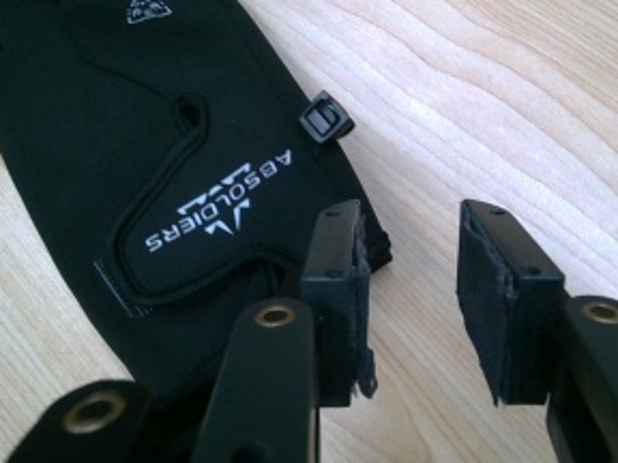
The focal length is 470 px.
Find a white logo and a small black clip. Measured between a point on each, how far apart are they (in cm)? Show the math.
White logo: at (204, 215), depth ≈ 13.9 cm
Small black clip: at (329, 125), depth ≈ 14.3 cm
Gap in the image plane ≈ 4.6 cm
Depth gap = 14.3 - 13.9 = 0.4 cm
Straight-line distance = √(gap in the image plane² + depth gap²) = √(4.6² + 0.4²) = 4.6 cm
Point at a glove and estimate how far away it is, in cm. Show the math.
Pixel: (138, 99)
Opposite edges: (24, 202), (267, 44)
Apparent size = √((267 - 24)² + (202 - 44)²) = 290 px
Actual size ≈ 9.6 cm
Distance = focal length × actual size / apparent size = 470 × 9.6 / 290 = 15.6 cm
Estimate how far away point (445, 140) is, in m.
0.177
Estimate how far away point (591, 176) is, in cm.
17.2
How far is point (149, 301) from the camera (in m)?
0.135
